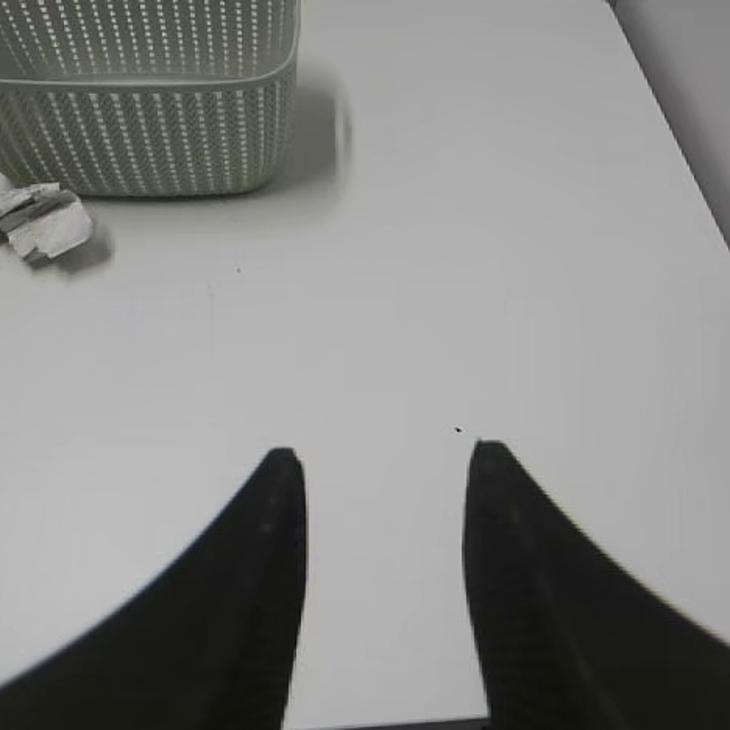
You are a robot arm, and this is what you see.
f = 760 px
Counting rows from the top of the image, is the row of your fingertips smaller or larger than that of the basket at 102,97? larger
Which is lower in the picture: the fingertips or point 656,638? point 656,638
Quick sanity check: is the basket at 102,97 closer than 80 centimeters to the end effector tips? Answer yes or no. yes
